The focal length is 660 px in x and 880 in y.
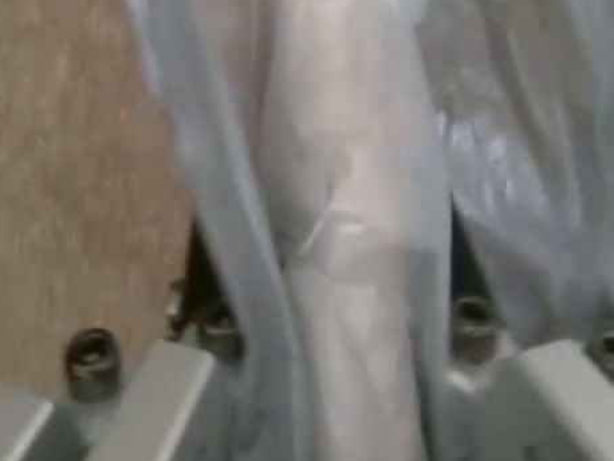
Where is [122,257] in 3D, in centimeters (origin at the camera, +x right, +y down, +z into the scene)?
(-9.5, 1.0, 32.6)

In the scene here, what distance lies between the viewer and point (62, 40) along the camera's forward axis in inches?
13.16

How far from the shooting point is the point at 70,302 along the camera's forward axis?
0.316 metres

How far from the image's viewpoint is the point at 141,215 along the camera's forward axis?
332 millimetres

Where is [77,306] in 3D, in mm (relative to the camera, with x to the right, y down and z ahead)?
(-115, 28, 316)

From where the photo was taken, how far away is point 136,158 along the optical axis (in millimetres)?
336

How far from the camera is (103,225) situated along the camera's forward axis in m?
0.326

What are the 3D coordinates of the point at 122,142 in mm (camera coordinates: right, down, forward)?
(-99, -35, 336)

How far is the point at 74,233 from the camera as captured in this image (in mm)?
322

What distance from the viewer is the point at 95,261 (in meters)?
0.322

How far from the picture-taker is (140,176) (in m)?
0.335

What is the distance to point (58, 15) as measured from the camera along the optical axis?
0.336 meters
